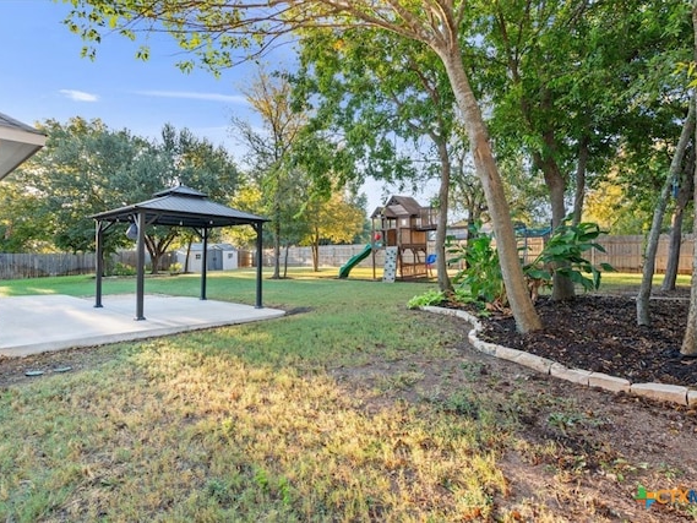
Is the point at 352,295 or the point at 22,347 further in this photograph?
the point at 352,295

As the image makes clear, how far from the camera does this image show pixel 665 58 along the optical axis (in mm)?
3381

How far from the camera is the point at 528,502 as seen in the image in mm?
1670

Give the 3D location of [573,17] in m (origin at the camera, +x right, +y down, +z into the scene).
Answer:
(3.02, -3.26, 5.18)

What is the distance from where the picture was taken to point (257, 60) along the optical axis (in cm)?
486

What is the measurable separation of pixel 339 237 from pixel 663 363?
2045 cm

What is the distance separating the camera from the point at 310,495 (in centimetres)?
175

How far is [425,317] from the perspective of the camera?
20.5 feet

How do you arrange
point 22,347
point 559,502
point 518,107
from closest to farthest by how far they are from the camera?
point 559,502, point 22,347, point 518,107

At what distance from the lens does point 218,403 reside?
2.78 metres

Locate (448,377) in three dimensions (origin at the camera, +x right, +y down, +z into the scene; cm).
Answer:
(86, 100, 330)

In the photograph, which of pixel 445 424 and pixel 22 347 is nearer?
pixel 445 424

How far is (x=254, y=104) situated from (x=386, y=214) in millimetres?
6991

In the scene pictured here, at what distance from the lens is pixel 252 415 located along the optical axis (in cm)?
257

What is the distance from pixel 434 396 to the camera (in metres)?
2.87

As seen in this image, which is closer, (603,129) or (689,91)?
(689,91)

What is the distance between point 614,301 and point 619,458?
5392 mm

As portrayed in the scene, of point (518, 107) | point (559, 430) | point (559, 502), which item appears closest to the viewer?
point (559, 502)

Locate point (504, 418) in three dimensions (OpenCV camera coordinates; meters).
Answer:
(1.00, 1.01, 2.48)

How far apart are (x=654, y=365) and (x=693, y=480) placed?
1.65 m

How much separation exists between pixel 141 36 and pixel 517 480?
4882 mm

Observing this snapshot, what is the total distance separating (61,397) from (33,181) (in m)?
19.7

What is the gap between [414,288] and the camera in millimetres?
11534
